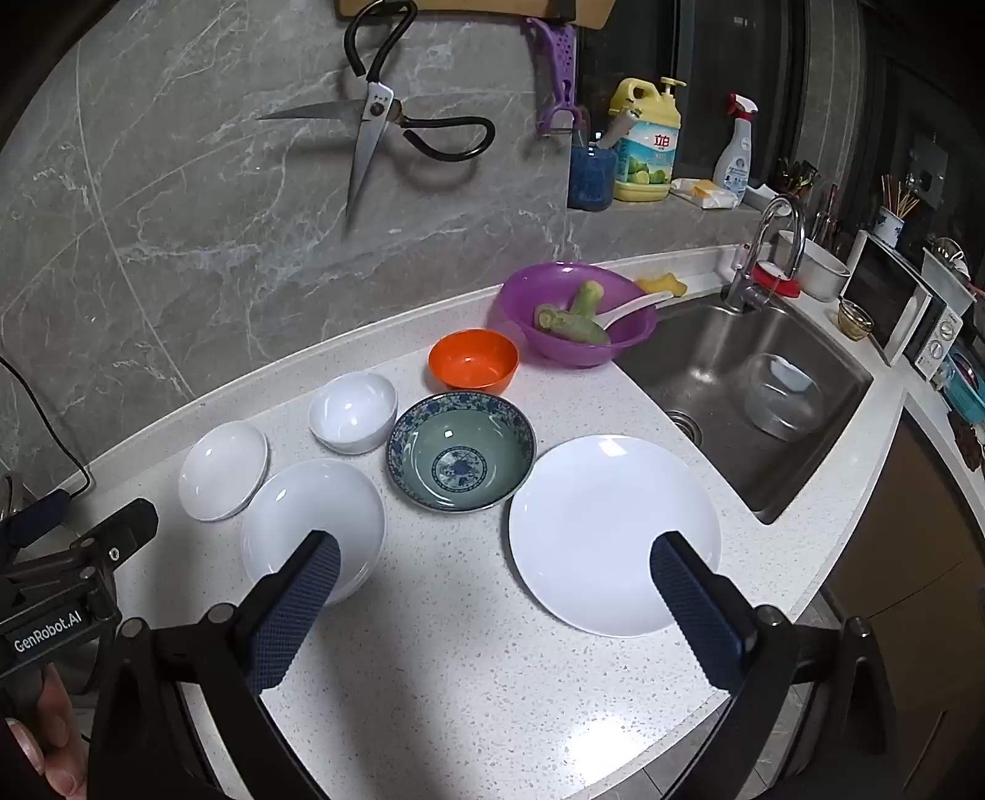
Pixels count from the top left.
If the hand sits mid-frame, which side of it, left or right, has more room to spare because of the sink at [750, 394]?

left

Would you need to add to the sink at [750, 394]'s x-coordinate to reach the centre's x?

no

